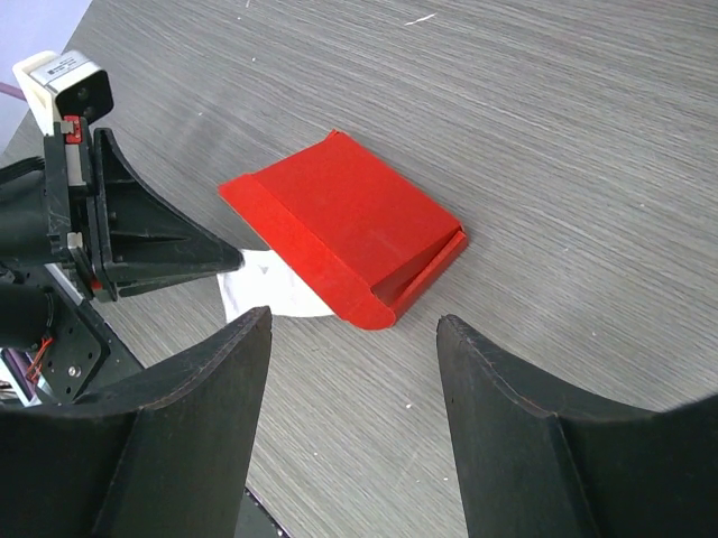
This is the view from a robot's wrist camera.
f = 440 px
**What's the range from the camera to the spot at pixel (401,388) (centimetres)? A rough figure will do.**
30 centimetres

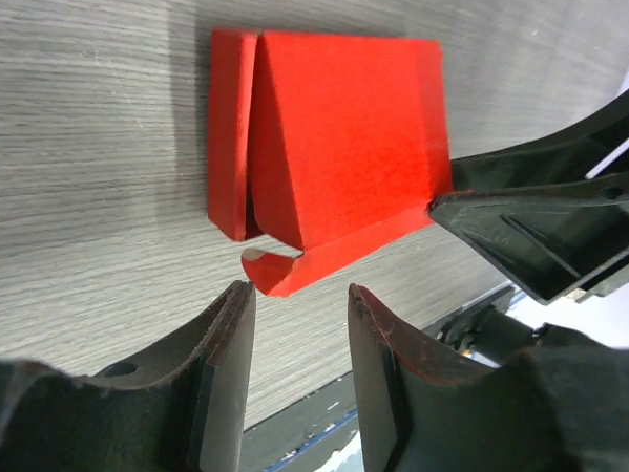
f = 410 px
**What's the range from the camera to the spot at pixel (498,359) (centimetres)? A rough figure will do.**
51 centimetres

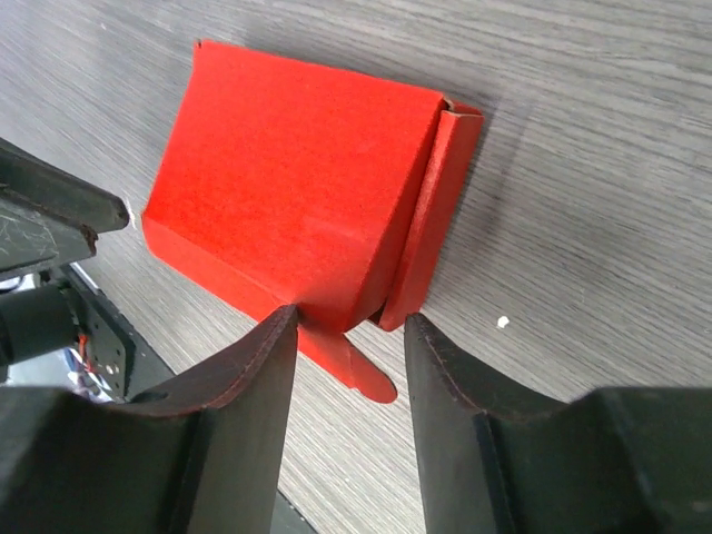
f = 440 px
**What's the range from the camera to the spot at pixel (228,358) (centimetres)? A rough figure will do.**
10 centimetres

